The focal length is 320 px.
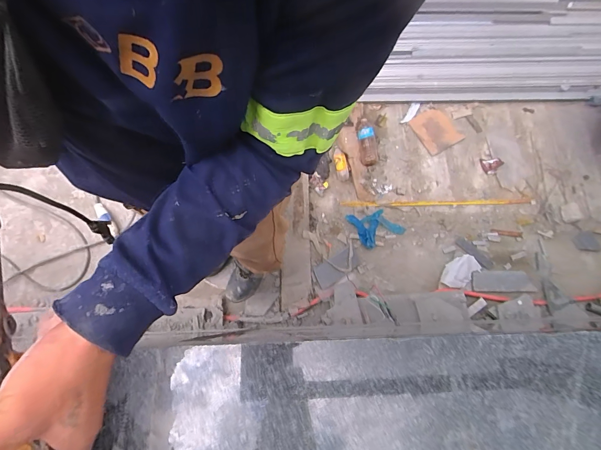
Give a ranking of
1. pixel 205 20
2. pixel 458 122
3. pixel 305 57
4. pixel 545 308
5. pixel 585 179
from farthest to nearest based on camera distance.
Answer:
pixel 458 122 > pixel 585 179 > pixel 545 308 > pixel 305 57 > pixel 205 20

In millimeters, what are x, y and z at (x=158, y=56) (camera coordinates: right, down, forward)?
(-80, -95, 182)

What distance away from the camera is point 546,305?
1.296 metres

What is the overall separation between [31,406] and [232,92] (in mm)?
225

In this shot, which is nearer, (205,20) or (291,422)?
(205,20)

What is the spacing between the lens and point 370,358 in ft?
0.940

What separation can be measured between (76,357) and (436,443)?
0.279 metres

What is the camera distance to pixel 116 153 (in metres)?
0.340

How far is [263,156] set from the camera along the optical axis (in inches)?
11.35

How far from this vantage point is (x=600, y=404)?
274mm

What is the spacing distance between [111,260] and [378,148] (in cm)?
157.6

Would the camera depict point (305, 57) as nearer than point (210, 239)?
Yes

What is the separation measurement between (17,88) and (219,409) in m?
0.269

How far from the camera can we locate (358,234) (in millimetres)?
1486

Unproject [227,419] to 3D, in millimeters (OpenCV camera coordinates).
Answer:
(-62, 164, 272)

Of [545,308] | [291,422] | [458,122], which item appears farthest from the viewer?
[458,122]

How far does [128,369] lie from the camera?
28.1 centimetres

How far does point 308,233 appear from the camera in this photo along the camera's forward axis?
1.485 meters

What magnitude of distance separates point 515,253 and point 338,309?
0.826m

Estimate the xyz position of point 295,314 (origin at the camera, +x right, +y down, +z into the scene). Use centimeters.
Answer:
(-2.0, 38.0, 137.1)

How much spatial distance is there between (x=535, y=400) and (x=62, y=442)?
36.0cm

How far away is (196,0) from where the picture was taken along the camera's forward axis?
0.157m

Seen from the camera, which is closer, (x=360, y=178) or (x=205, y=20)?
(x=205, y=20)
